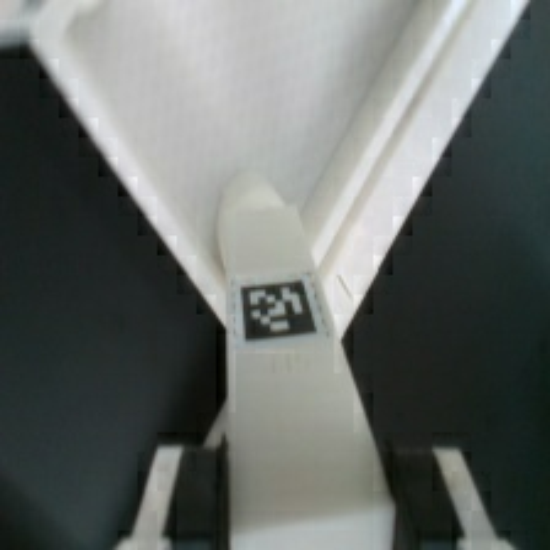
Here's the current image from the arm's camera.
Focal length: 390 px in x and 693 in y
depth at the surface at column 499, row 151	24 cm
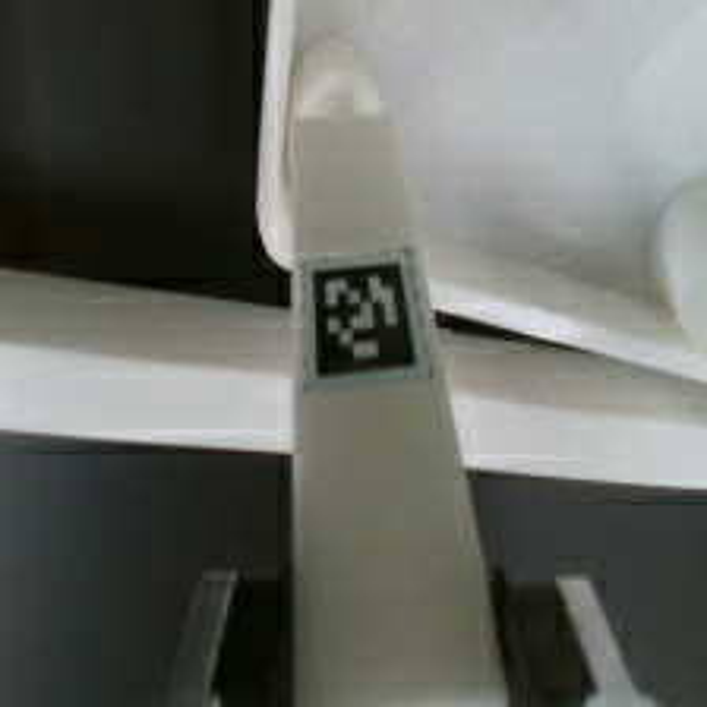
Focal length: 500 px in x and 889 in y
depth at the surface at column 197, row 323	19 cm
